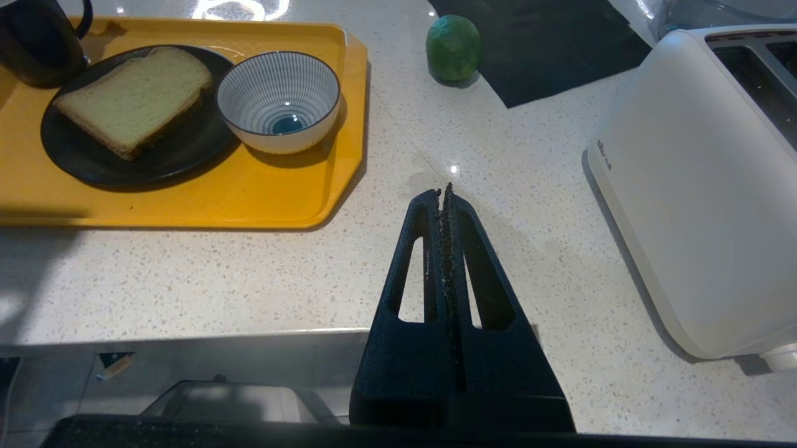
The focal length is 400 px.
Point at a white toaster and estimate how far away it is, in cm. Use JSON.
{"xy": [693, 154], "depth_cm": 28.0}
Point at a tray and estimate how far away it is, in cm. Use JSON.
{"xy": [261, 191], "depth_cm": 39.1}
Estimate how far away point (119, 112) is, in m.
0.402
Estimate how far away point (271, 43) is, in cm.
50.5
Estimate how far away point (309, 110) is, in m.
0.426
